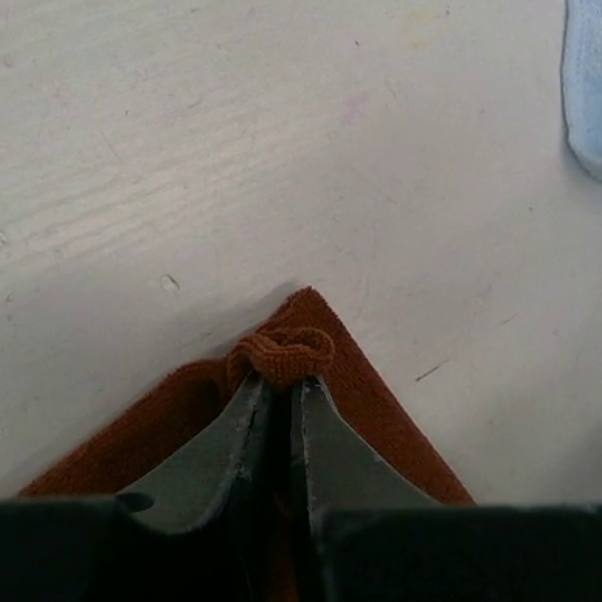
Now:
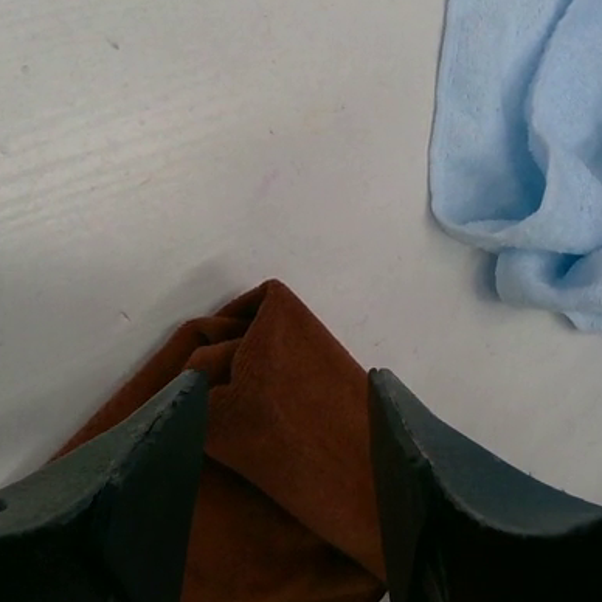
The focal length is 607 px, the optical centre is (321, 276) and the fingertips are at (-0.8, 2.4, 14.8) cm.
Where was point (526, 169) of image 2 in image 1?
out of view
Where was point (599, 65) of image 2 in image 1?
out of view
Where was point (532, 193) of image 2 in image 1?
out of view
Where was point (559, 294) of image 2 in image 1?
out of view
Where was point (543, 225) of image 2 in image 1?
out of view
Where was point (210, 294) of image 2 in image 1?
[285, 251]
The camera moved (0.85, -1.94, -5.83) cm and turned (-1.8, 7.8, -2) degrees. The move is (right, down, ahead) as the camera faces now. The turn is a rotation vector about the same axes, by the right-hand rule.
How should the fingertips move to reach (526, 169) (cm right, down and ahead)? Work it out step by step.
Match in image 1: out of view, so can't triangulate
Depth by eye ≈ 29.0 cm
Right of the camera = (x − centre x) × depth ÷ focal length = (526 − 321) × 29.0 ÷ 607 = 9.8 cm
Down from the camera = (y − centre y) × depth ÷ focal length = (169 − 276) × 29.0 ÷ 607 = -5.1 cm
From the fingertips = (right, down, depth) − fingertips = (9.8, -5.1, 29.0) − (-0.8, 2.4, 14.8) = (10.6, -7.5, 14.2) cm
Between the fingers? no
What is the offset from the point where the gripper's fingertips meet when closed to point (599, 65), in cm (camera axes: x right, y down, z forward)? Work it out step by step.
Match in image 1: out of view, so can't triangulate
Depth by eye ≈ 31.7 cm
Right of the camera ≈ 14.7 cm
Down from the camera ≈ -11.1 cm
From the fingertips = (right, down, depth) − fingertips = (14.7, -11.1, 31.7) − (-0.8, 2.4, 14.8) = (15.5, -13.5, 16.9) cm
Between the fingers? no
